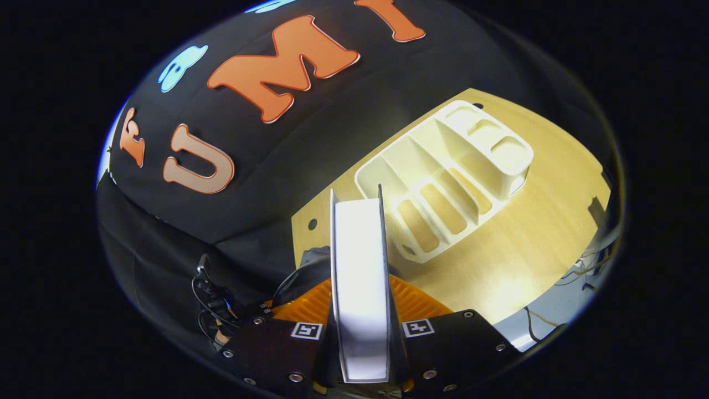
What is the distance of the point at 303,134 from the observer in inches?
20.24

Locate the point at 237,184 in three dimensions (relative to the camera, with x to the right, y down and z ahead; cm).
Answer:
(-45.4, -8.5, 56.0)

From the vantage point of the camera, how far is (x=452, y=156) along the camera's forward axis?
0.436 meters

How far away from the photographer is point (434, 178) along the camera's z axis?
46.4 cm

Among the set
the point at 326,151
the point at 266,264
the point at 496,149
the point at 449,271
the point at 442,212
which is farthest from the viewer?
the point at 266,264

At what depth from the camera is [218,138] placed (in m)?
0.389

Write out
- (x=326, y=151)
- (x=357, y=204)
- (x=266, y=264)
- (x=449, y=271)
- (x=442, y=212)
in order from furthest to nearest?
(x=266, y=264) → (x=326, y=151) → (x=442, y=212) → (x=449, y=271) → (x=357, y=204)

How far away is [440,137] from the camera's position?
38.5 cm

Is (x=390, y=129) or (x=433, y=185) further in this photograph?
(x=390, y=129)

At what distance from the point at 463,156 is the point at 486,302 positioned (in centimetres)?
40.6

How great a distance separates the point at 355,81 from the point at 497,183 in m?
0.492

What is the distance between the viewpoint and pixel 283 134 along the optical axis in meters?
0.485

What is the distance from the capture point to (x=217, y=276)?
1.745ft

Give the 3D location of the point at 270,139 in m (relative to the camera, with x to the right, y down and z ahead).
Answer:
(-0.272, -0.231, 0.480)

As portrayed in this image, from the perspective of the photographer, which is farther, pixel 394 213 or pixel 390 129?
pixel 390 129

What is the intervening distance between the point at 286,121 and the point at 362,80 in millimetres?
273

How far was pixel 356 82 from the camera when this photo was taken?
40.9 cm

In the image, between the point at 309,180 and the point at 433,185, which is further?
the point at 309,180

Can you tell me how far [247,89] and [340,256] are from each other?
0.522 m

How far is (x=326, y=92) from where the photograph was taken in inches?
16.22

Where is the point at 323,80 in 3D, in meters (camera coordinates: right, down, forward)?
(-0.092, -0.395, 0.372)

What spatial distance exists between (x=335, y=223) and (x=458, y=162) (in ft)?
1.500

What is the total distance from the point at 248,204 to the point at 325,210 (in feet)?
1.134
